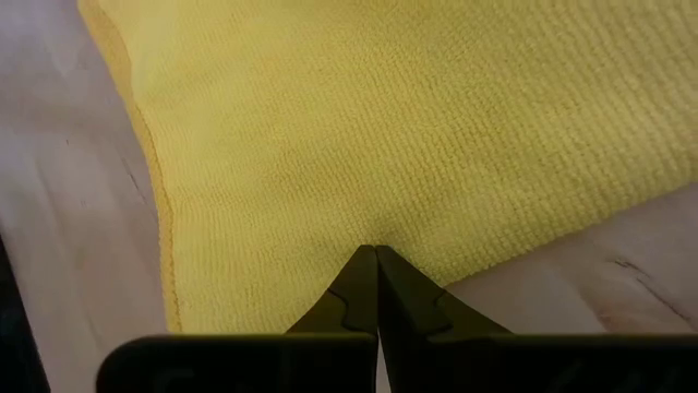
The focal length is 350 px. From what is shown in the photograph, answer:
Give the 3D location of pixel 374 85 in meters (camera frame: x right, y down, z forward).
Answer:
(0.008, -0.035, 0.110)

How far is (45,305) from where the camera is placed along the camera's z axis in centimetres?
18.0

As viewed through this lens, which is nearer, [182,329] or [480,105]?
[480,105]

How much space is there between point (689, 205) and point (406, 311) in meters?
0.071

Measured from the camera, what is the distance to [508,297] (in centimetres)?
9.6

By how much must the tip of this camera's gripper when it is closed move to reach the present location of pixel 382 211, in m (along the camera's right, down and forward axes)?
(0.000, -0.015, -0.002)

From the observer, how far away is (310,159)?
0.388 ft

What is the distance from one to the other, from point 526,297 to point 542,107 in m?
0.050

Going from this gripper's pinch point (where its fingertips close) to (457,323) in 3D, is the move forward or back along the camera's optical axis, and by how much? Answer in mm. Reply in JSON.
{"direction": "back", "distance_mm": 48}

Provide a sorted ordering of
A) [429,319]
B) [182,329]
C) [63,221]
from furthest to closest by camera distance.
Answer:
[63,221]
[182,329]
[429,319]

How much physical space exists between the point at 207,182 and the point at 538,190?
115 millimetres

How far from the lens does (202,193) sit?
140 millimetres

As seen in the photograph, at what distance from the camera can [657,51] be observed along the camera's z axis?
79 mm

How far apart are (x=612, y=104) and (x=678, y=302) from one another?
0.048 m

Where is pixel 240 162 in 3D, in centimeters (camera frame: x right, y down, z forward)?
(-4.1, -1.4, 13.2)

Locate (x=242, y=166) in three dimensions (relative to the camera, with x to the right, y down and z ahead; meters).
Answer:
(-0.040, -0.012, 0.132)

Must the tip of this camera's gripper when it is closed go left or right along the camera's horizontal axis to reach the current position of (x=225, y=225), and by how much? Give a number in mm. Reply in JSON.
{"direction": "left", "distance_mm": 58}

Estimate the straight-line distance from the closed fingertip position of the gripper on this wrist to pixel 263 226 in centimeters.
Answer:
4.6

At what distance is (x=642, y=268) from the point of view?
0.272 ft

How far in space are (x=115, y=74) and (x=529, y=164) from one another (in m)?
0.179

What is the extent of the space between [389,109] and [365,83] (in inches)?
0.48

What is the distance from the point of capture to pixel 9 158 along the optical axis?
0.196 m

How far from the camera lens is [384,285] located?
8.3 cm

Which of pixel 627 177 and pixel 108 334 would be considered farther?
pixel 108 334

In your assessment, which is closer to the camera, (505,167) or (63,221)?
(505,167)

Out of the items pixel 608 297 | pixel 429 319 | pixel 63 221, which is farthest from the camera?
pixel 63 221

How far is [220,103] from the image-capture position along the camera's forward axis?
0.445 ft
